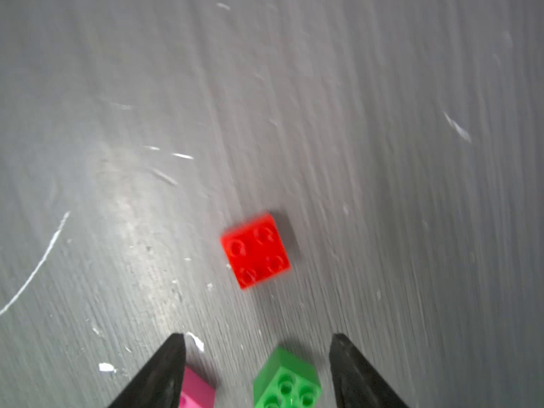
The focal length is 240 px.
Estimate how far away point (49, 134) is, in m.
0.133
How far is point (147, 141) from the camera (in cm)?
13.7
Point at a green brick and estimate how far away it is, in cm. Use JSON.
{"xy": [286, 383], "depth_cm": 14.0}
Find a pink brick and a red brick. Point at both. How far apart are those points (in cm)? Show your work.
Pink brick: at (195, 396), depth: about 14.4 cm
Red brick: at (256, 251), depth: about 13.2 cm
Offset across the image: about 9.3 cm
Depth offset = 14.4 - 13.2 = 1.2 cm
Distance = sqrt(offset across the image^2 + depth offset^2) = sqrt(9.3^2 + 1.2^2) = 9.4 cm
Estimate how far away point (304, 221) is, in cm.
14.9
